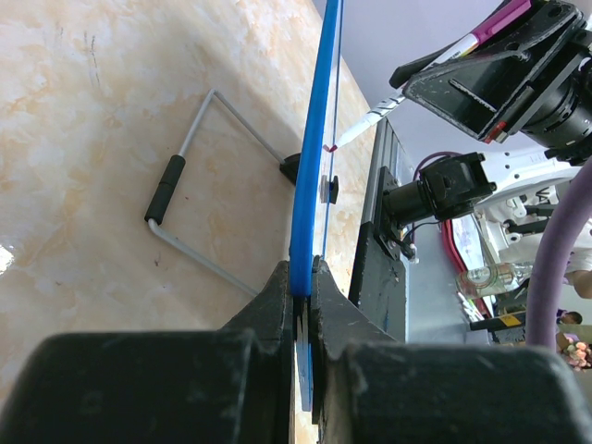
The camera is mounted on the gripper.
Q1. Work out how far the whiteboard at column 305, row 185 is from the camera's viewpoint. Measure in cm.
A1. 10.3

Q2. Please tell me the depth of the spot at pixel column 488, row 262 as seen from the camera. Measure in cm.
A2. 131.4

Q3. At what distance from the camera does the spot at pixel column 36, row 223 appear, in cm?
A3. 16.6

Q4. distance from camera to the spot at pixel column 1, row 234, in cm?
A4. 15.3

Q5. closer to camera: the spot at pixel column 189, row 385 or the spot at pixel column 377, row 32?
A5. spot at pixel column 189, row 385

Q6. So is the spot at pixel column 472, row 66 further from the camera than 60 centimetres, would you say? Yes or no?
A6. No

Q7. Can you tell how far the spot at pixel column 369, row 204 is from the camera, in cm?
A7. 54.2

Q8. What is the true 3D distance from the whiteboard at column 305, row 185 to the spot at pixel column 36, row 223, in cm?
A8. 14.0

